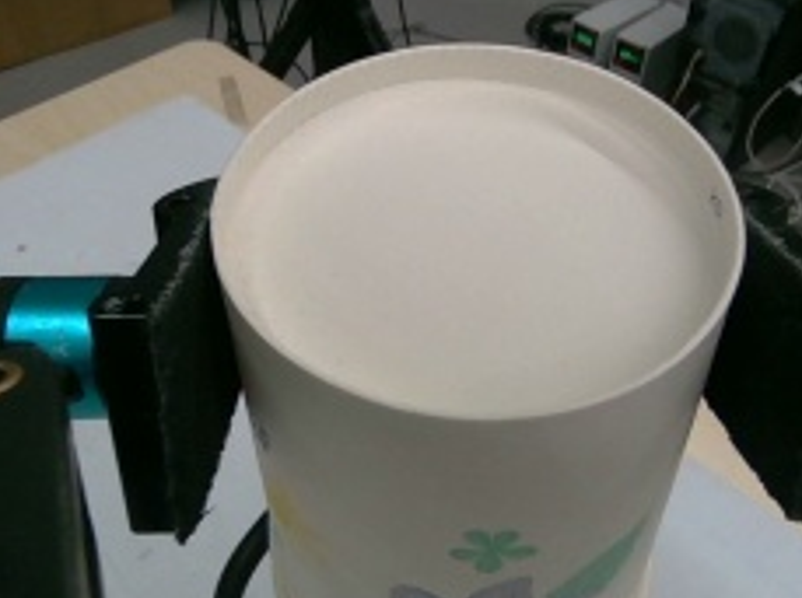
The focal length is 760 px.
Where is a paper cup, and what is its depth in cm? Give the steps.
Position in the image: (478, 225)
Edges: (243, 368), (705, 368)
Size in pixels = 705 - 243 = 462 px
True size ≈ 5.0 cm
Depth = focal length * true size / size in pixels = 760 * 5.0 / 462 = 8.2 cm
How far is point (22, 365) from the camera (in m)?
0.072
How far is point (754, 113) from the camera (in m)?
1.421
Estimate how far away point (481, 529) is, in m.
0.082
